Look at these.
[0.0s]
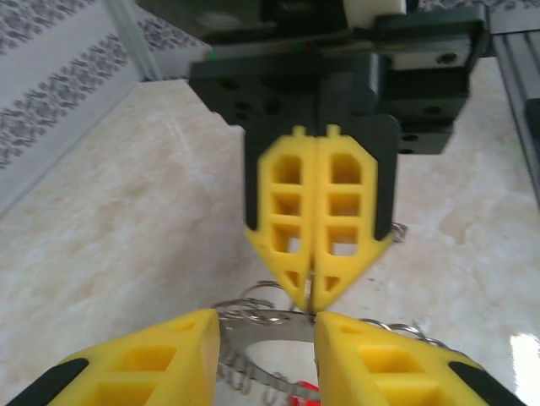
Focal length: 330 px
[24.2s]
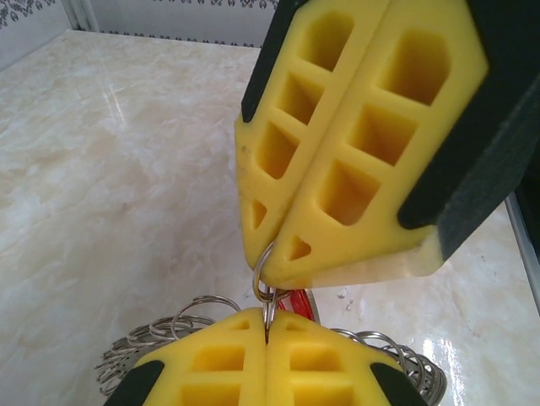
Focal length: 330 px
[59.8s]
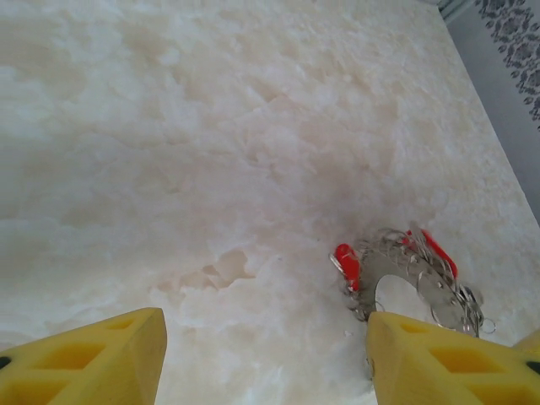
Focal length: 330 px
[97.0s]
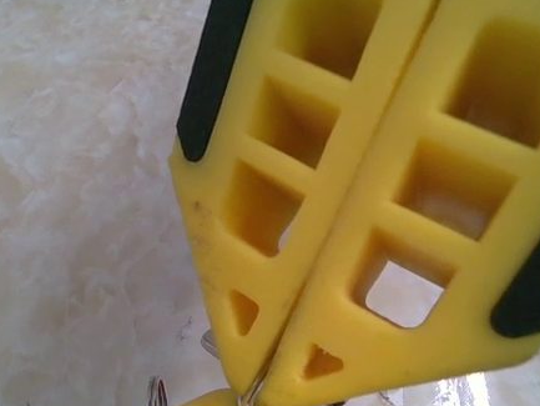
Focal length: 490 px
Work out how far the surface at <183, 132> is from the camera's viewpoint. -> approx. 2.8 inches
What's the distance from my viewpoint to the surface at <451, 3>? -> approx. 2.1 inches
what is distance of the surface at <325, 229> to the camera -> approx. 2.4 inches
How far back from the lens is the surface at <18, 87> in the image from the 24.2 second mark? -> approx. 19.1 inches
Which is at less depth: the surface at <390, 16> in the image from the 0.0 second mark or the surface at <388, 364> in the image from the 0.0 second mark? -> the surface at <388, 364> in the image from the 0.0 second mark
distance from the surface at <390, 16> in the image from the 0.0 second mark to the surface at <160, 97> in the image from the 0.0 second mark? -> approx. 25.8 inches
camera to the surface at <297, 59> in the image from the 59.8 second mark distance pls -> approx. 15.8 inches
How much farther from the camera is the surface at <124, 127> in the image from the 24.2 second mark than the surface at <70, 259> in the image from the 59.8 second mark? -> 7.6 inches
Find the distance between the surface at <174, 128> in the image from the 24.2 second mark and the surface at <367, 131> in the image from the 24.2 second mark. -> approx. 15.0 inches
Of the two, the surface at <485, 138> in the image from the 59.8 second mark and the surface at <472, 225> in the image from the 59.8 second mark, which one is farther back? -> the surface at <485, 138> in the image from the 59.8 second mark
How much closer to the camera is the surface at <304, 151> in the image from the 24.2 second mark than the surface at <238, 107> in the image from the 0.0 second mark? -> 2.7 inches
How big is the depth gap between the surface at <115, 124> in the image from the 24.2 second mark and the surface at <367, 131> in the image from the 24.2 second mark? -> approx. 14.0 inches
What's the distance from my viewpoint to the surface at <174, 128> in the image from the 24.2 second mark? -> approx. 16.1 inches
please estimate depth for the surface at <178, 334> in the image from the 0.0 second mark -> approx. 3.0 inches
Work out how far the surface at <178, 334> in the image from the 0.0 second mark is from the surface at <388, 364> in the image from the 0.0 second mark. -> approx. 1.9 inches
